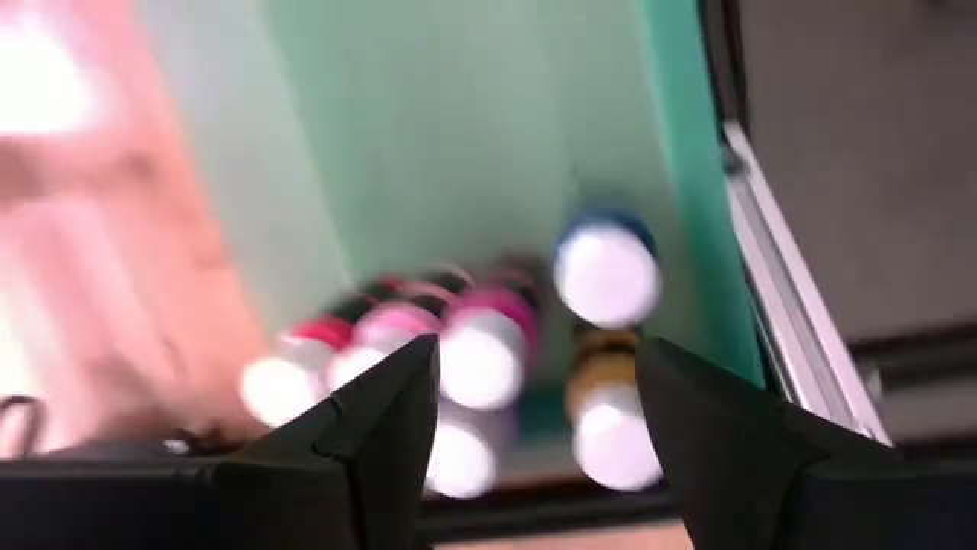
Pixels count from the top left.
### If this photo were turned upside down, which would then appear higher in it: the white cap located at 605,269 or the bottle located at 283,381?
the bottle

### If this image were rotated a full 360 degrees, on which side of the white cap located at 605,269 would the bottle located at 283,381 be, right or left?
left

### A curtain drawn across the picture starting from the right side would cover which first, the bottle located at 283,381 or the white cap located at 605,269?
the white cap

